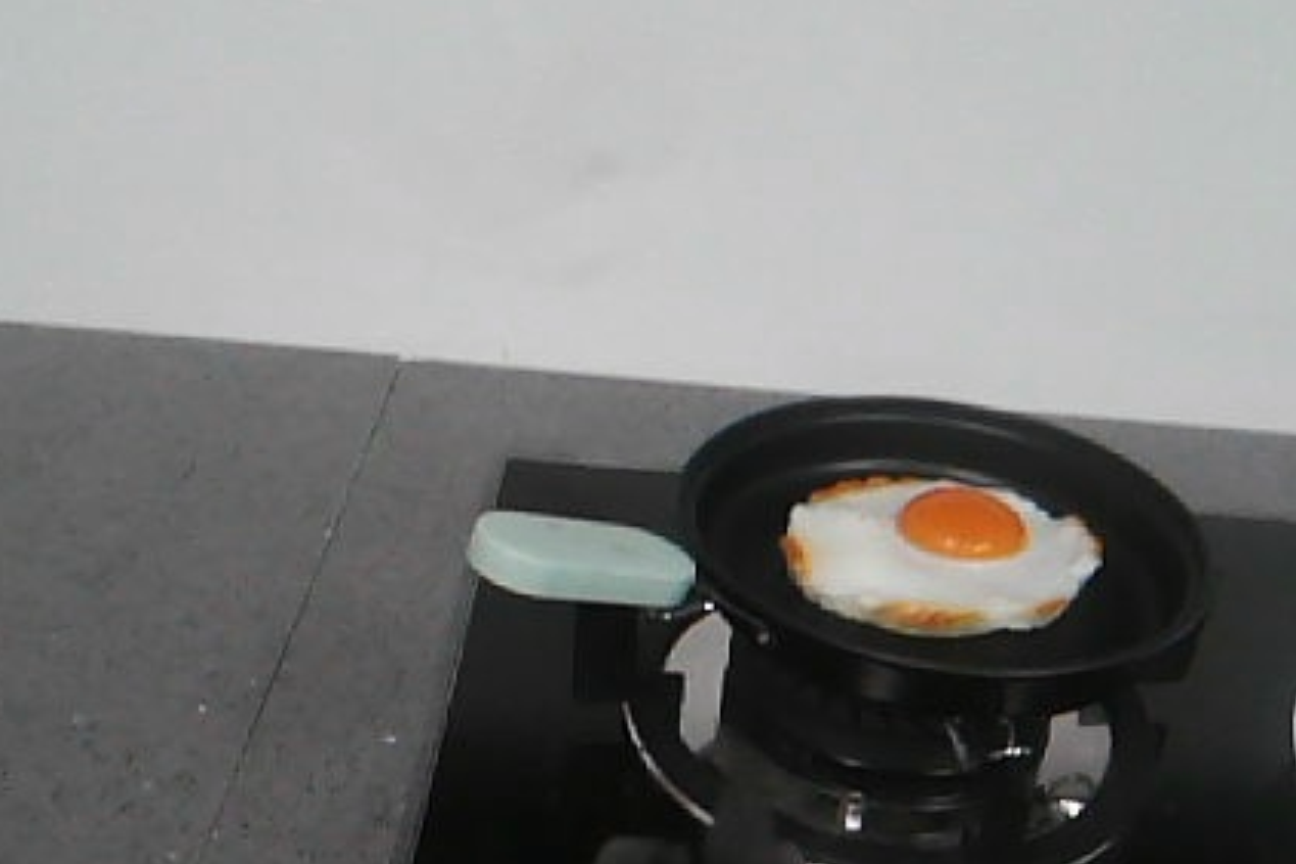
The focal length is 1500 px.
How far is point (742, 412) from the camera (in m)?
0.72
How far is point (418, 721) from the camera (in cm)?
49.8
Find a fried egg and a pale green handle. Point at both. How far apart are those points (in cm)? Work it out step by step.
Fried egg: at (942, 559), depth: about 47.0 cm
Pale green handle: at (562, 559), depth: about 37.6 cm
Gap in the image plane: about 10.9 cm
Depth gap = 47.0 - 37.6 = 9.4 cm
Straight-line distance = sqrt(gap in the image plane^2 + depth gap^2) = sqrt(10.9^2 + 9.4^2) = 14.4 cm
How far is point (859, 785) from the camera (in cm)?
46.1
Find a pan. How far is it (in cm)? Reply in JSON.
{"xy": [1132, 620], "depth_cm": 45.7}
